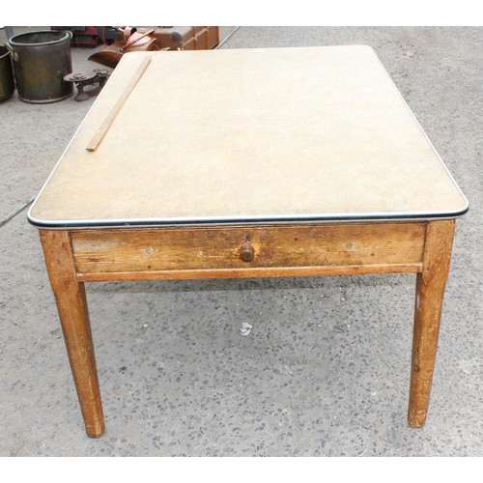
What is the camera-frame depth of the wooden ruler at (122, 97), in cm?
184.5
